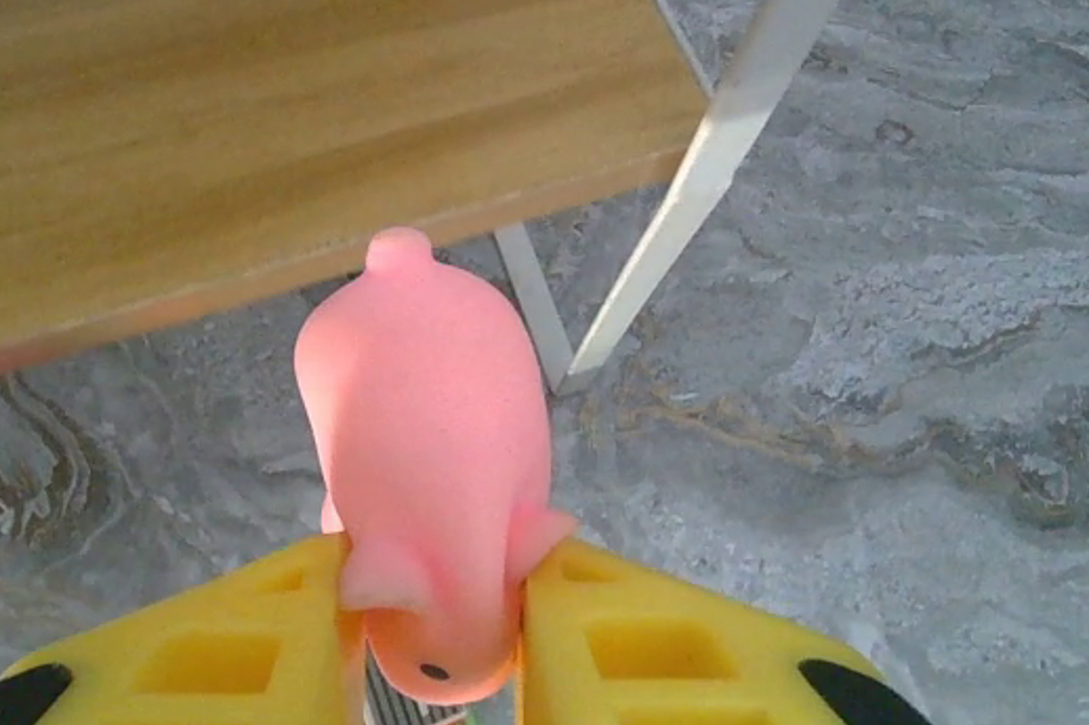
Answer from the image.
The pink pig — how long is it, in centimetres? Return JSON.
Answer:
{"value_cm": 5.2}
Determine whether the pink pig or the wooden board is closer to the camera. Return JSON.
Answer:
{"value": "pink pig"}
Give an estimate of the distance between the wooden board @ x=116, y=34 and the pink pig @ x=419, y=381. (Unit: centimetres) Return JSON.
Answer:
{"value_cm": 9.5}
